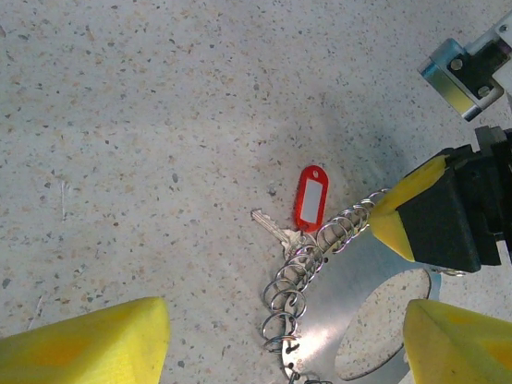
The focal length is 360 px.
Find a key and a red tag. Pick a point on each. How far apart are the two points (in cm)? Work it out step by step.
Key: pixel (290, 238), depth ~ 24.3 cm
Red tag: pixel (312, 189), depth ~ 25.6 cm
Gap in the image plane ~ 3.7 cm
Depth gap = 25.6 - 24.3 = 1.3 cm
Total distance = sqrt(gap in the image plane**2 + depth gap**2) = sqrt(3.7**2 + 1.3**2) = 3.9 cm
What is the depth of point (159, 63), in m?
0.218
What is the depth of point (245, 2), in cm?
25.3
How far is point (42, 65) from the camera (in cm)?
18.8
